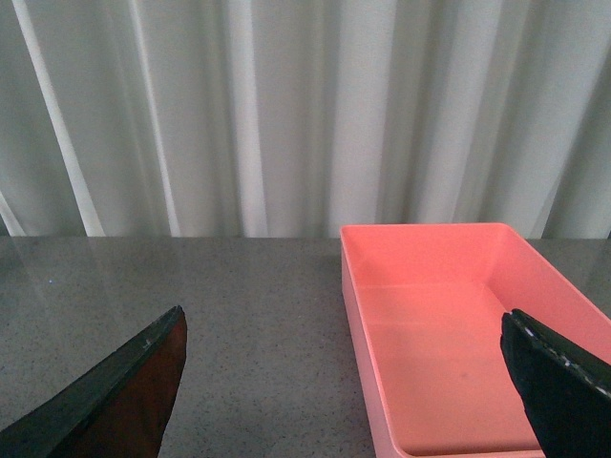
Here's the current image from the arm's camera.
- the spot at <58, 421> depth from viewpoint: 63mm.
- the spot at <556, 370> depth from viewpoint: 79mm.
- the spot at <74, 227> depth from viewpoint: 733mm.
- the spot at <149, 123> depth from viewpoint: 614mm.
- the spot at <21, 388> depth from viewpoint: 421mm.
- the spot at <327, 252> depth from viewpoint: 671mm.
